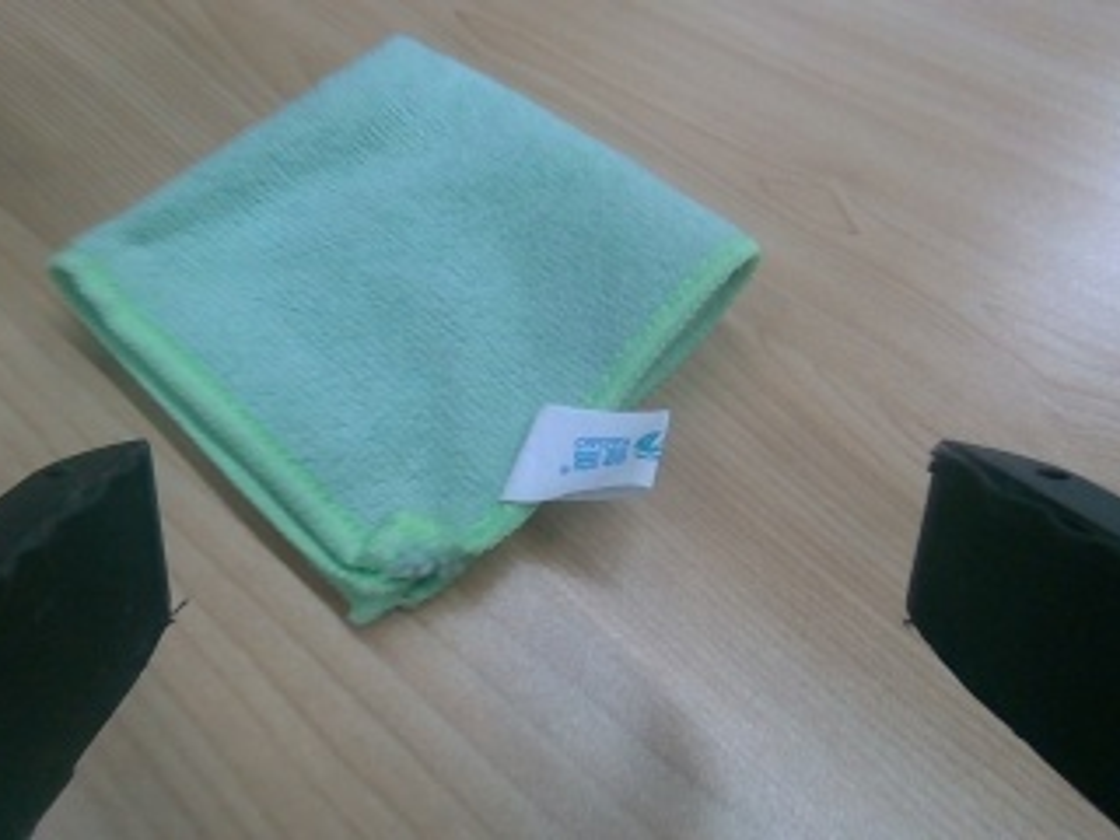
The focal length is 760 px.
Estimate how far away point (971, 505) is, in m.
0.076
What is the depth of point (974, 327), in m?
0.197
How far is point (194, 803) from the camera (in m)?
0.140
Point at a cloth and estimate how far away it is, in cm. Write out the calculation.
Position in the image: (404, 316)
Edges: (229, 480), (601, 145)
Apparent size = sqrt((601 - 229)^2 + (480 - 145)^2) = 501 px
Actual size ≈ 11.8 cm
Depth = focal length * actual size / apparent size = 760 * 11.8 / 501 = 17.9 cm
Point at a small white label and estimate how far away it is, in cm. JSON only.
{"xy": [586, 453], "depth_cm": 15.3}
